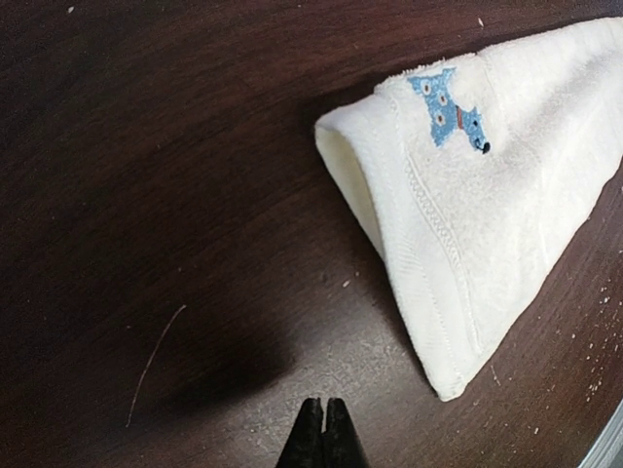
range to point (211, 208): 10.3cm
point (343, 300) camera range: 11.9cm
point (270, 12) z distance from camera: 10.5cm
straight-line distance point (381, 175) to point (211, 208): 5.6cm
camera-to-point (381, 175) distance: 10.2cm
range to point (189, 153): 10.0cm
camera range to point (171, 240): 9.9cm
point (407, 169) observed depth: 11.0cm
